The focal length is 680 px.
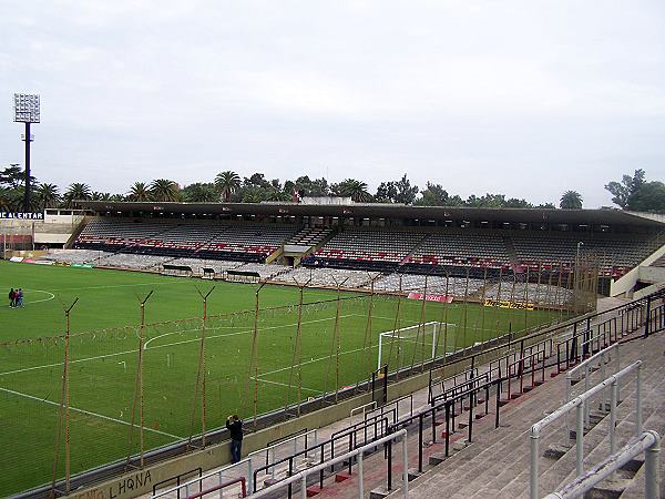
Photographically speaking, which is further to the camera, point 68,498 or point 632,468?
point 68,498

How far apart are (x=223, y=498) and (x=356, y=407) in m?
7.98

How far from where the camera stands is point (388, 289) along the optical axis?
5975 centimetres

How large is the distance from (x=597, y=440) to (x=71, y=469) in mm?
12266

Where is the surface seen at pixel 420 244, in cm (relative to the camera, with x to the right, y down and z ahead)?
(945, -53, 7256)

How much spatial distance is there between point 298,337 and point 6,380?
10.8 meters

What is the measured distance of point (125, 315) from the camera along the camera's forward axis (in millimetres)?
41250

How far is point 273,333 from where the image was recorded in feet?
117

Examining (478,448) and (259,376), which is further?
(259,376)

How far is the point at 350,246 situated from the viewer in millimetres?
75812

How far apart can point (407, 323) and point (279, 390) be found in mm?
17559

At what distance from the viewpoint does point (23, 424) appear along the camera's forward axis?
1908cm

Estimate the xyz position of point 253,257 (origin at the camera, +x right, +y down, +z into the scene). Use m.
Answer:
(-9.02, 0.95, 77.00)

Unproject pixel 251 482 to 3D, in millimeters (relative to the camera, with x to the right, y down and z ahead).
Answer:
(-1660, 4753, 13789)

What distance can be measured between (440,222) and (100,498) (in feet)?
206

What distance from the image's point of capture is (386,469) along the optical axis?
12930 millimetres

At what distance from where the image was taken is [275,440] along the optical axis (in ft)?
60.8

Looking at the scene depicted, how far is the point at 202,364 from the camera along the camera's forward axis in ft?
58.2

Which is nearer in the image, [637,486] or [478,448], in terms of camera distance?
[637,486]

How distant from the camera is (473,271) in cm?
6288

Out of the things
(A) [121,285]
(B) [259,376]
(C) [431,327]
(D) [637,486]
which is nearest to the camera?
(D) [637,486]

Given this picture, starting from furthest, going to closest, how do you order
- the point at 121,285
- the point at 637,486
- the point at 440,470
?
the point at 121,285 → the point at 440,470 → the point at 637,486

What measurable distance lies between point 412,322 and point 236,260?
1560 inches
